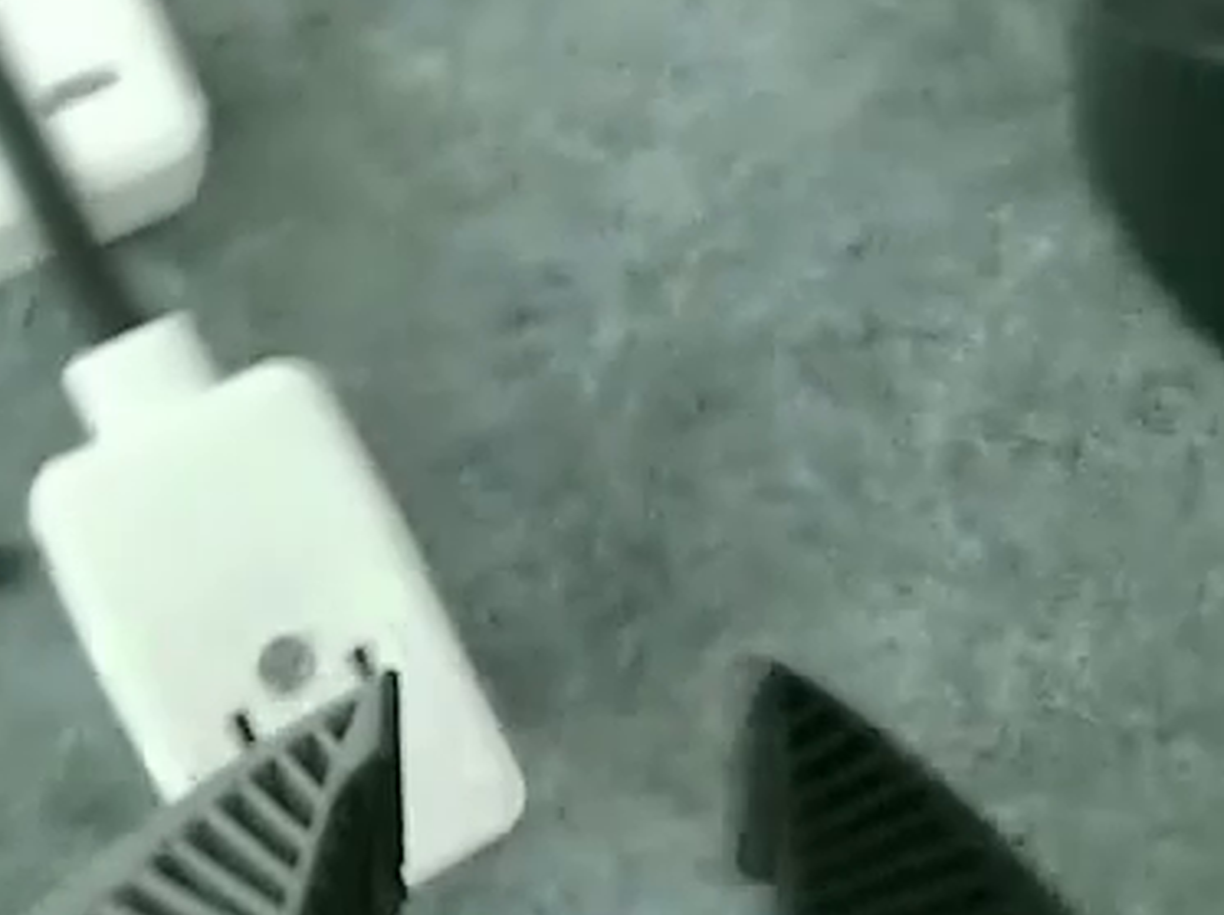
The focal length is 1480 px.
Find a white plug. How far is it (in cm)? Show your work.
Position in the image: (224, 539)
Endpoints: (108, 690), (411, 539)
Span in pixels = sqrt((411 - 108)**2 + (690 - 539)**2) = 339 px
Real span ~ 3.0 cm
Distance from the camera = focal length * real span / span in pixels = 1480 * 3.0 / 339 = 13.1 cm
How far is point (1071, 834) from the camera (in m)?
0.18
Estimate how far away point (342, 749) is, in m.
0.11
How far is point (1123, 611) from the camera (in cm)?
18.4
